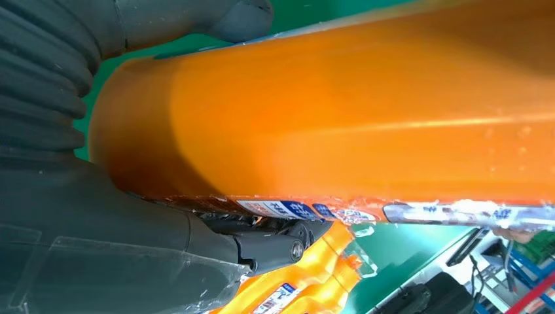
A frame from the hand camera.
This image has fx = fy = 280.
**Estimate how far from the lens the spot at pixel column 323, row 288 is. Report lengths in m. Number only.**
0.389

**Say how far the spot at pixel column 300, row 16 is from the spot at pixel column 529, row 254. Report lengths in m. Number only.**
2.737

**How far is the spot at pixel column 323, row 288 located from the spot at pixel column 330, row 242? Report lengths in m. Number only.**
0.114

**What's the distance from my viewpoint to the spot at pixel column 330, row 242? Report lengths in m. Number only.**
0.315

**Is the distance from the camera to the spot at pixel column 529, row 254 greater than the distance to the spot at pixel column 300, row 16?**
yes

